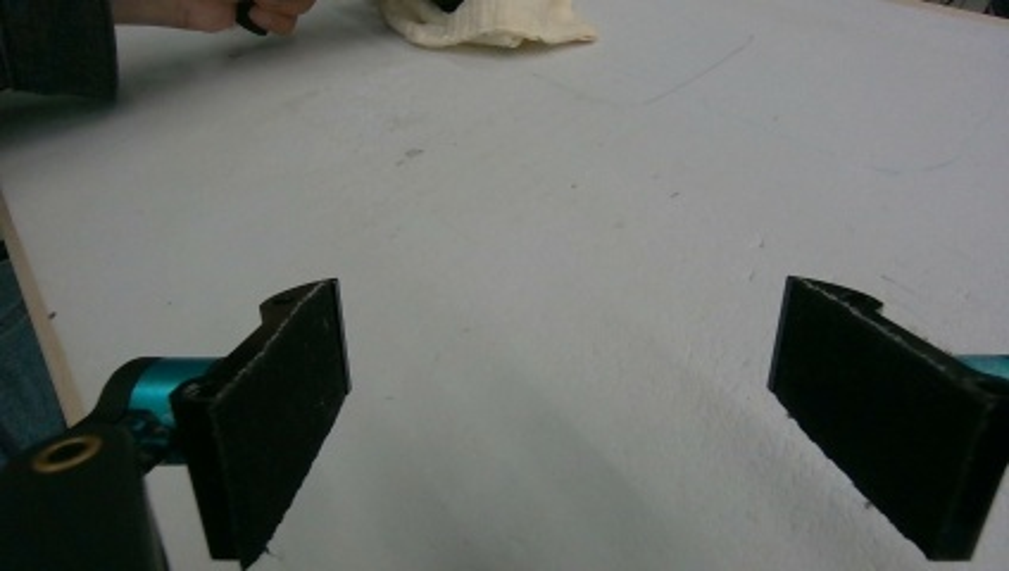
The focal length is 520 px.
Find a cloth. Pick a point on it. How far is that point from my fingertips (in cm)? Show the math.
Where the fingertips would meet: pixel (544, 315), depth ≈ 11.2 cm
Cloth: pixel (439, 29), depth ≈ 33.6 cm
Ahead = object depth − fingertip depth = 33.6 − 11.2 = 22.4 cm
Right of the fingertips ≈ -5.1 cm
Down from the fingertips ≈ -17.3 cm
Straight-line distance = √(ahead² + right² + down²) = √(22.4² + (-5.1)² + (-17.3)²) = 28.8 cm
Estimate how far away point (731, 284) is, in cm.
18.9
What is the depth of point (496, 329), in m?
0.18
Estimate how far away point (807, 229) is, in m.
0.21
